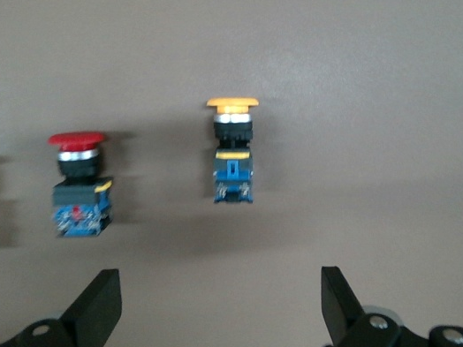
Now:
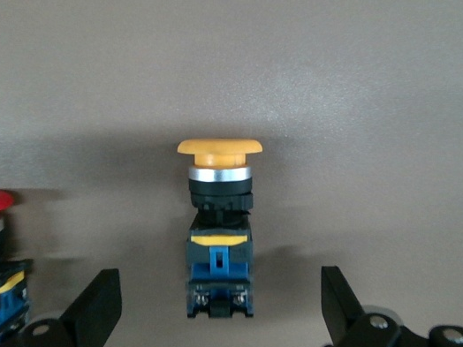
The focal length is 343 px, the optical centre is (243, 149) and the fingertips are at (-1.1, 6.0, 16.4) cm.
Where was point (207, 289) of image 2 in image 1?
[225, 186]
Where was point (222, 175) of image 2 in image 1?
[234, 118]
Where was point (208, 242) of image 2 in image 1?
[226, 157]
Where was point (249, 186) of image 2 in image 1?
[250, 126]
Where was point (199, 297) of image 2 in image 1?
[220, 191]
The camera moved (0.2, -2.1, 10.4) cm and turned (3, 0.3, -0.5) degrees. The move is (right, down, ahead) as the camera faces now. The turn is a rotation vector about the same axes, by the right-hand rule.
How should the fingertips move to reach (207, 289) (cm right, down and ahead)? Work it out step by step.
Match in image 1: (225, 186)
Lens distortion: small
Corrected for the turn = (225, 186) rotated by (-3, -0.3, 0.5) degrees = (223, 204)
Parallax in y = 204 - 289 = -85 px
Pixels from centre = 204 - 149 = 55 px
Depth = (focal length * move down - pixels from centre * move ahead) / parallax = (343 * (-2.1) - 55 * 10.4) / (-85) = (-720.3 - 572) / (-85) = -1292.3 / (-85) = 15.2 cm
Right of the camera = (x - centre x) * depth / focal length = (207 - 243) * 15.2 / 343 = -1.6 cm
Down from the camera = (y - centre y) * depth / focal length = (289 - 149) * 15.2 / 343 = 6.2 cm
From the fingertips = (right, down, depth) - fingertips = (-1.6, 6.2, 15.2) - (-1.1, 6.0, 16.4) = (-0.5, 0.2, -1.2) cm
Between the fingers? yes
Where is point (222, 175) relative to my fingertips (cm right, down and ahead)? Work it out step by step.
Match in image 1: (234, 118)
Lens distortion: small
Corrected for the turn = (234, 118) rotated by (-3, -0.3, 0.5) degrees = (232, 136)
Parallax in y = 136 - 175 = -39 px
Pixels from centre = 136 - 149 = -13 px
Depth = (focal length * move down - pixels from centre * move ahead) / parallax = (343 * (-2.1) - (-13) * 10.4) / (-39) = (-720.3 - (-135.2)) / (-39) = -585.1 / (-39) = 15.0 cm
Right of the camera = (x - centre x) * depth / focal length = (222 - 243) * 15.0 / 343 = -0.9 cm
Down from the camera = (y - centre y) * depth / focal length = (175 - 149) * 15.0 / 343 = 1.1 cm
From the fingertips = (right, down, depth) - fingertips = (-0.9, 1.1, 15.0) - (-1.1, 6.0, 16.4) = (0.2, -4.9, -1.4) cm
Between the fingers? no
